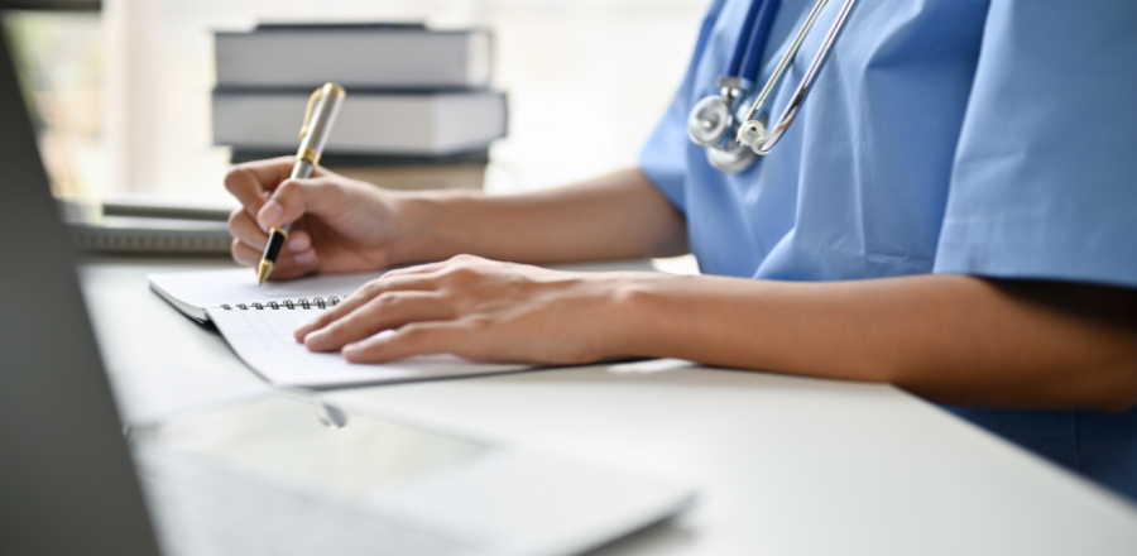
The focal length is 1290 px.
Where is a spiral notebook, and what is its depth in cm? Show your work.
Location: (288, 311)
Edge pixels: (148, 277), (527, 368)
Size in the image = sqrt((527 - 148)**2 + (368 - 277)**2) = 390 px
Actual size ~ 21.7 cm
Distance = focal length * actual size / size in the image = 1290 * 21.7 / 390 = 71.8 cm
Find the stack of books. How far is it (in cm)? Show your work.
Location: (382, 105)
Edge pixels: (217, 80), (505, 118)
Size in the image = sqrt((505 - 217)**2 + (118 - 80)**2) = 290 px
Actual size ~ 26.5 cm
Distance = focal length * actual size / size in the image = 1290 * 26.5 / 290 = 117.9 cm
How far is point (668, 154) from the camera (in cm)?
100.8
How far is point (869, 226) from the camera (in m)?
0.730
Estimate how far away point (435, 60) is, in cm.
117.5
